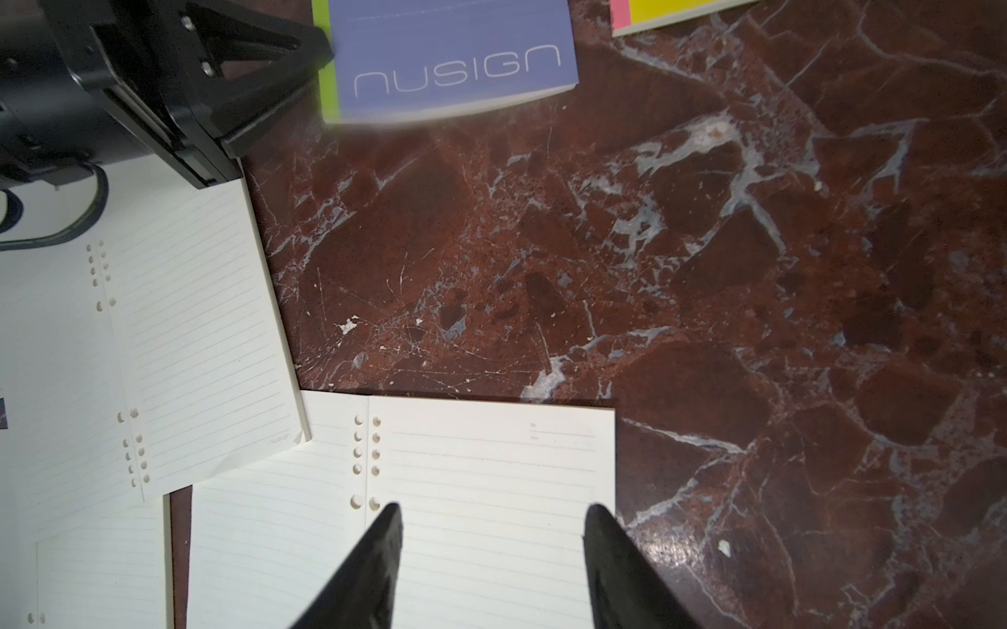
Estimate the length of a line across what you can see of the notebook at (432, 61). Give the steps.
Actual span ≈ 14.2 cm
Edge pixels: (333, 61), (575, 61)
Apparent span = 575 − 333 = 242 px
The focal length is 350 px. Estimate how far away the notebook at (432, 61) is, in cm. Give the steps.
Distance = focal length × actual span ÷ apparent span = 350 × 14.2 ÷ 242 = 20.5 cm
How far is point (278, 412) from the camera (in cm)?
24.3
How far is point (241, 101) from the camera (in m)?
0.178
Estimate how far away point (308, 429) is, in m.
0.239
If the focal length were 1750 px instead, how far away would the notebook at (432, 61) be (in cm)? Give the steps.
Distance = focal length × actual span ÷ apparent span = 1750 × 14.2 ÷ 242 = 102.7 cm
